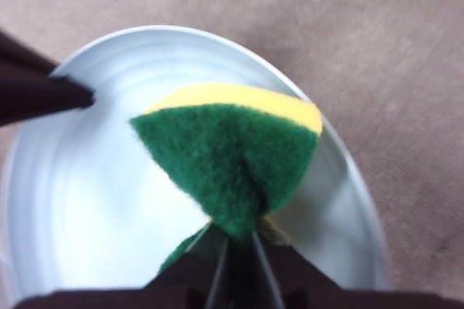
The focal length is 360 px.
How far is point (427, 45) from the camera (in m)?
0.353
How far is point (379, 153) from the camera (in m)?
0.326
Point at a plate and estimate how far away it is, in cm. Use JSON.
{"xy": [91, 215], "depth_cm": 22.3}
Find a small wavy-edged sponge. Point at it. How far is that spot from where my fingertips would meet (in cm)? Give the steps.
Where the fingertips would meet: pixel (239, 219), depth ≈ 13.4 cm
Small wavy-edged sponge: pixel (234, 144), depth ≈ 12.3 cm
Ahead = object depth - fingertip depth = 12.3 - 13.4 = -1.1 cm
Right of the fingertips ≈ -0.2 cm
Down from the fingertips ≈ -2.8 cm
Distance = sqrt(ahead^2 + right^2 + down^2) = sqrt((-1.1)^2 + (-0.2)^2 + (-2.8)^2) = 3.0 cm
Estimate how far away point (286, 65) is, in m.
0.382
